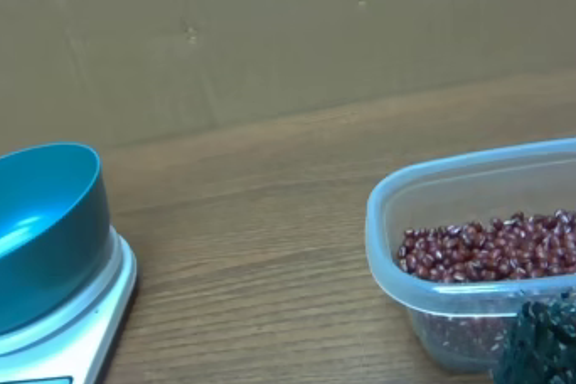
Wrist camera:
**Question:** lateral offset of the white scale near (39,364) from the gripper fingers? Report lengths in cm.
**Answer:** My estimate is 13.1 centimeters left.

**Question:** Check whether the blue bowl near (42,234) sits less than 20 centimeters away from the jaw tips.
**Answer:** no

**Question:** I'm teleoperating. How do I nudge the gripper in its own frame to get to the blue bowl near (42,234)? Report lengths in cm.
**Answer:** Move the gripper 12.3 centimeters left, 12.2 centimeters down and 19.7 centimeters forward.

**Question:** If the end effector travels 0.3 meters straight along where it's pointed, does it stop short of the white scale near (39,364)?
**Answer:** no

